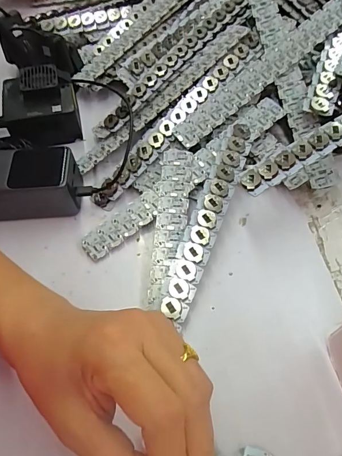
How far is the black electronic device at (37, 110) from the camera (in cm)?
41.2
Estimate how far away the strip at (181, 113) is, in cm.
39.3
